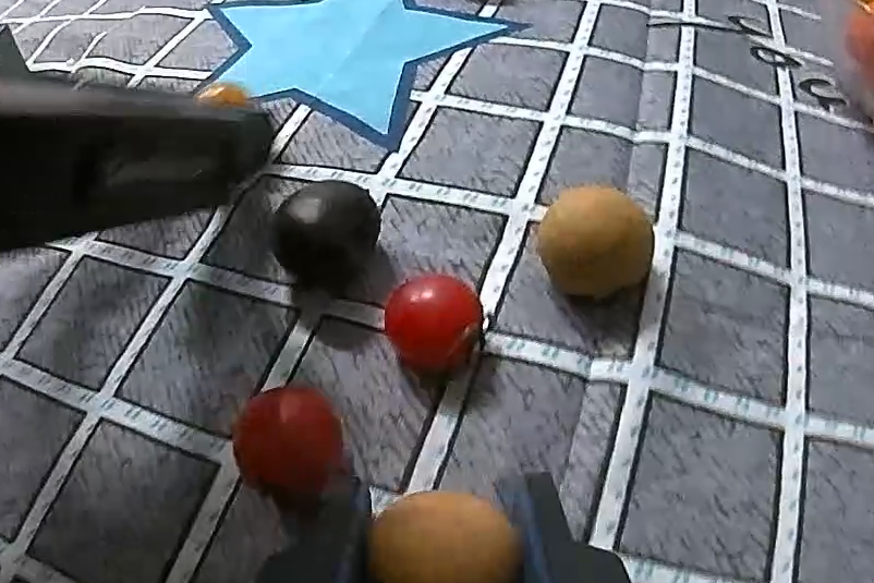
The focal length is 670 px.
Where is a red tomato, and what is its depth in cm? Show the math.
Location: (290, 438)
Edge pixels: (250, 485), (332, 404)
Size in pixels = sqrt((332 - 250)^2 + (485 - 404)^2) = 115 px
Real size: about 2.3 cm
Depth = focal length * real size / size in pixels = 670 * 2.3 / 115 = 13.4 cm
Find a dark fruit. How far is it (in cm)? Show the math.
Location: (325, 229)
Edge pixels: (314, 289), (333, 181)
Size in pixels = sqrt((333 - 314)^2 + (289 - 181)^2) = 110 px
Real size: about 2.6 cm
Depth = focal length * real size / size in pixels = 670 * 2.6 / 110 = 15.8 cm
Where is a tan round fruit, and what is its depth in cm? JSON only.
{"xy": [444, 562], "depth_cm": 10.0}
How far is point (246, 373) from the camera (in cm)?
15.0
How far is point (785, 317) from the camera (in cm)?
15.3
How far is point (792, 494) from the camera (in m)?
0.13
